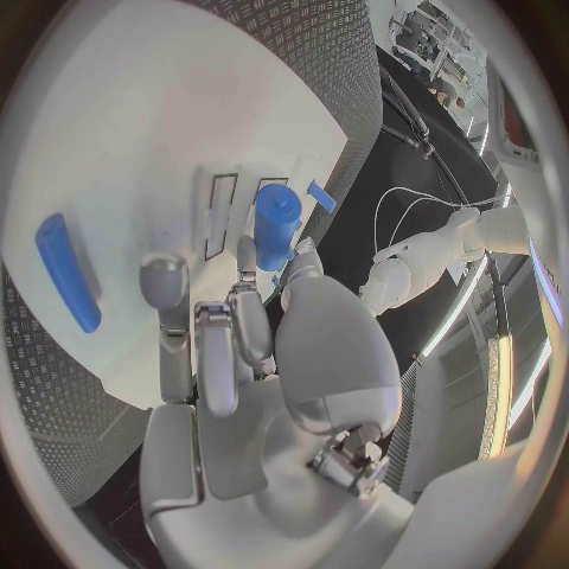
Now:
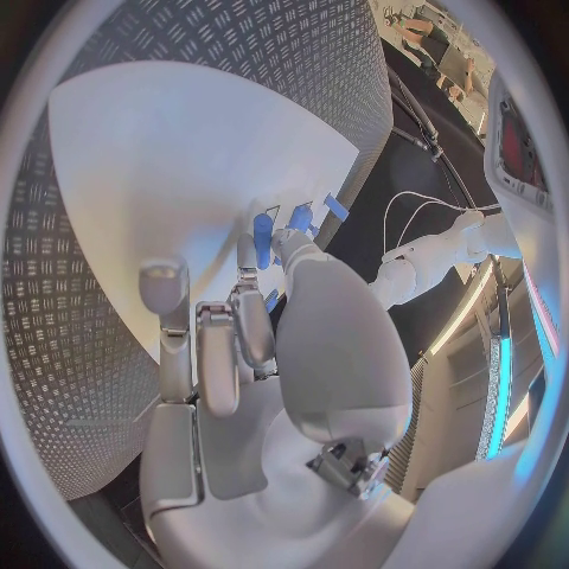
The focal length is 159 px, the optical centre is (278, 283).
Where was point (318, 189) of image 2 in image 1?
[299, 167]
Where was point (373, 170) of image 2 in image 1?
[363, 167]
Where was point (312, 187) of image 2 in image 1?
[292, 167]
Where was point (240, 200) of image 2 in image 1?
[183, 164]
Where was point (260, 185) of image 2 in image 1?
[213, 145]
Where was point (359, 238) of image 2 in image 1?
[349, 239]
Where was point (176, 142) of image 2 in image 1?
out of view
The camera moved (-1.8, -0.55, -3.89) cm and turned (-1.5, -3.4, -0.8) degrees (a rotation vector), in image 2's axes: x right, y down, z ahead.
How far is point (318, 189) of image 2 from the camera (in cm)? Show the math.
Match in image 1: (299, 167)
Lens distortion: too large to triangulate
Depth by eye ≈ 20.6 cm
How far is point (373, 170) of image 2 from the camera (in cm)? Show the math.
Match in image 1: (363, 167)
Lens distortion: too large to triangulate
Depth by eye ≈ 53.9 cm
